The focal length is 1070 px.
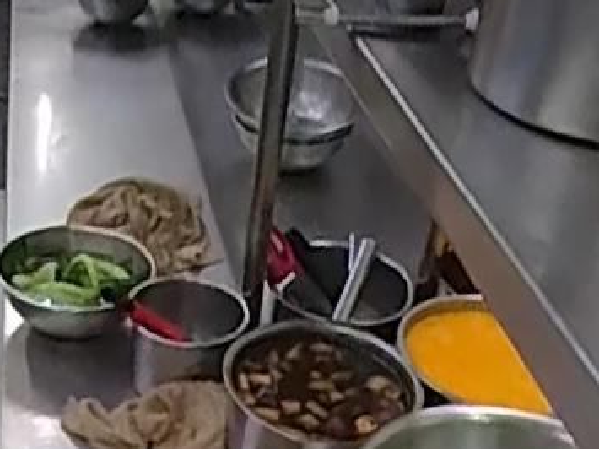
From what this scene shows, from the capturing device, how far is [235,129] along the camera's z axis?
1555 mm

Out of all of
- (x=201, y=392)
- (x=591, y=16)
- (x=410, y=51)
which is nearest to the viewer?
(x=591, y=16)

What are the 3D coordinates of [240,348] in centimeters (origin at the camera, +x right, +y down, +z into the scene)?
(-5.6, 11.7, 100.2)

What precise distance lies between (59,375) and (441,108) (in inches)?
24.72

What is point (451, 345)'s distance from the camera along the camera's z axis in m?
1.084

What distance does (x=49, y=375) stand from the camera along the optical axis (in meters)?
1.149

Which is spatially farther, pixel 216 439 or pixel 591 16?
pixel 216 439

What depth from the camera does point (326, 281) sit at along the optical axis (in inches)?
45.23

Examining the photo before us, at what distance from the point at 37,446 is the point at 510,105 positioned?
0.605 meters

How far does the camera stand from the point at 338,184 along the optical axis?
1613 mm

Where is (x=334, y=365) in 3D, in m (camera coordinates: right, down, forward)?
(0.034, 0.134, 1.014)

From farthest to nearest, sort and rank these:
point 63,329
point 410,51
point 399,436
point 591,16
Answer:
point 63,329
point 399,436
point 410,51
point 591,16

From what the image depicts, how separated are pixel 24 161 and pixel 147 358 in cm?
103.0

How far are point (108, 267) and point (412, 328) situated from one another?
1.161 feet

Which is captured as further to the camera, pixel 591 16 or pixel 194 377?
pixel 194 377

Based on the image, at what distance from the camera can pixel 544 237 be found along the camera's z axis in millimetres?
575

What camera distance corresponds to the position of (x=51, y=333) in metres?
1.121

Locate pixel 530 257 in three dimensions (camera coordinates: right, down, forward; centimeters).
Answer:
(12.1, 1.8, 57.0)

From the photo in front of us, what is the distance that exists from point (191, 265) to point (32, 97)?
0.707m

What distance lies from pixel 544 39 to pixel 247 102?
0.976m

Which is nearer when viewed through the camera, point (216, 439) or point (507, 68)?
point (507, 68)

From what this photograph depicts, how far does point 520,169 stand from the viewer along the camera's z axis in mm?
597

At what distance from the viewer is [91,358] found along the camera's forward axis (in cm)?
114.5
